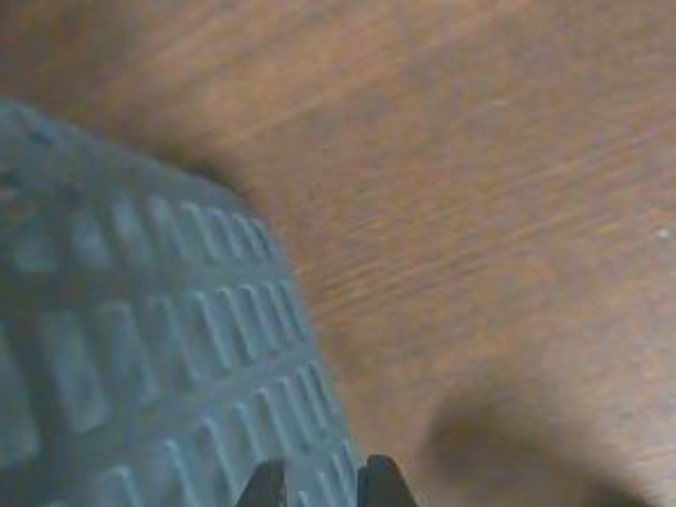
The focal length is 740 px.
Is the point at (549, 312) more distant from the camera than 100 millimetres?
yes

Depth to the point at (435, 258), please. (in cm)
34.5 centimetres

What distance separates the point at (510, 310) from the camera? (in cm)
33.5 centimetres

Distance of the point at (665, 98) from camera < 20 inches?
yes

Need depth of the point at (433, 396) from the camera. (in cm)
34.8 centimetres

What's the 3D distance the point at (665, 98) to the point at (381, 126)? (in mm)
125 millimetres

